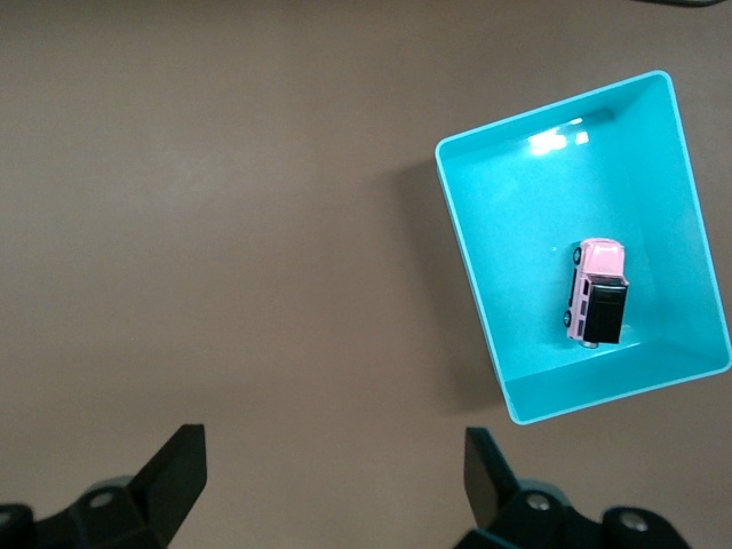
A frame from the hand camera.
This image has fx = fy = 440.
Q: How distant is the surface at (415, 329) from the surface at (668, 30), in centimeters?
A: 46.9
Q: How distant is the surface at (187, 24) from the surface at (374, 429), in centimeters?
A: 57.7
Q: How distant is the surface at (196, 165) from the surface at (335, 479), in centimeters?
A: 46.4
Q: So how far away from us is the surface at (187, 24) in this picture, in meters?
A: 0.550
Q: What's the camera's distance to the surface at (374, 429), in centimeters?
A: 60.0
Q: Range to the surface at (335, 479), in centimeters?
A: 61.2
